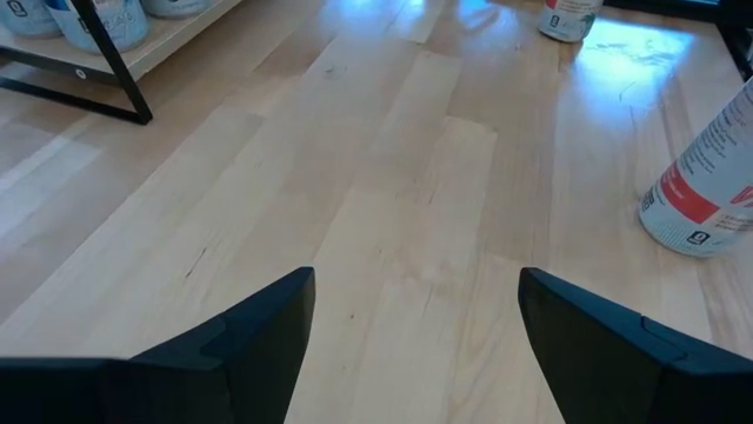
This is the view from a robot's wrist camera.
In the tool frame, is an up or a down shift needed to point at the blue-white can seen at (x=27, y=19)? The gripper should go up.
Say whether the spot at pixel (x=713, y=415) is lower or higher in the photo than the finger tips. The spot at pixel (x=713, y=415) is lower in the photo.
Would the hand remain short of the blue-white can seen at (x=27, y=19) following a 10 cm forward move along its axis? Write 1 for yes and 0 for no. 1
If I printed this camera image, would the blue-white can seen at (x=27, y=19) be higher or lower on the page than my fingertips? In the camera image, the blue-white can seen at (x=27, y=19) appears higher than the fingertips.
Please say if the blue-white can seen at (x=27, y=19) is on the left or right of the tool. Left, as far as I can tell.
